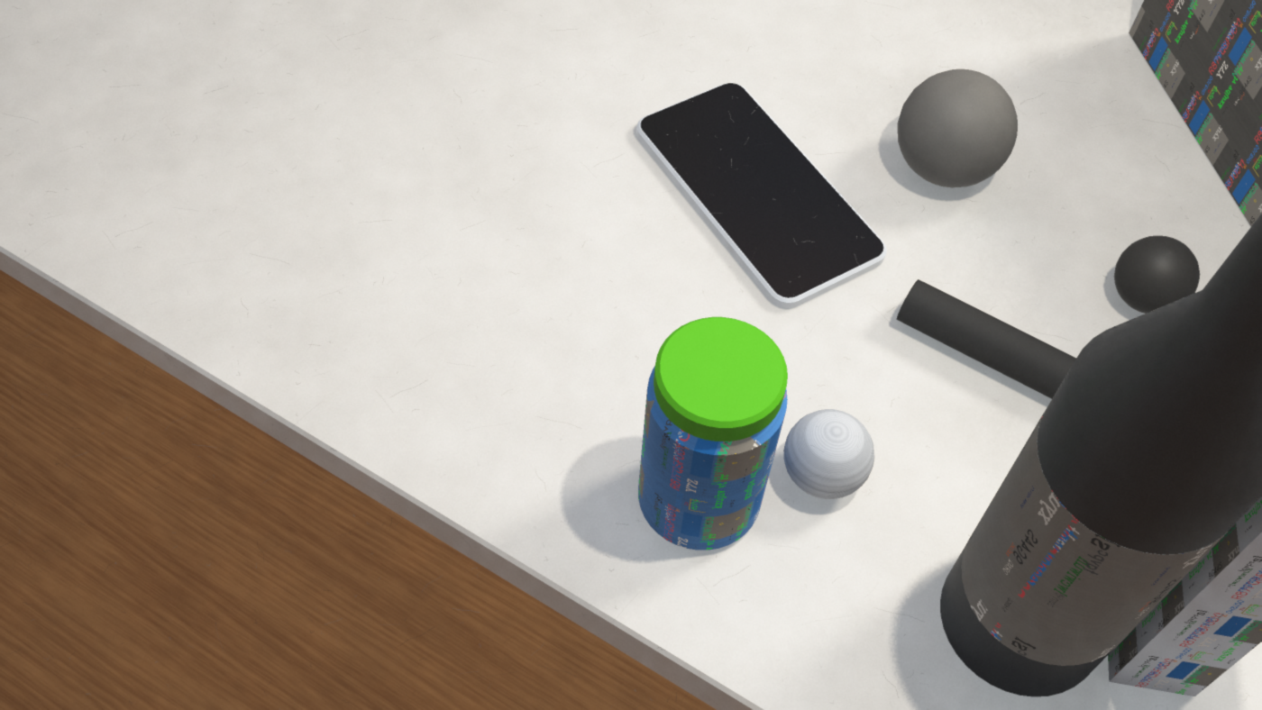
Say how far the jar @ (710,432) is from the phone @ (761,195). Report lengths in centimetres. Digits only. 25
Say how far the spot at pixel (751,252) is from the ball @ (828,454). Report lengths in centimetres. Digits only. 15
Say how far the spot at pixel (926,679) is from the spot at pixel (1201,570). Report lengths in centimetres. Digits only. 13
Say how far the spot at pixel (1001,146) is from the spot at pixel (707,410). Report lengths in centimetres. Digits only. 29
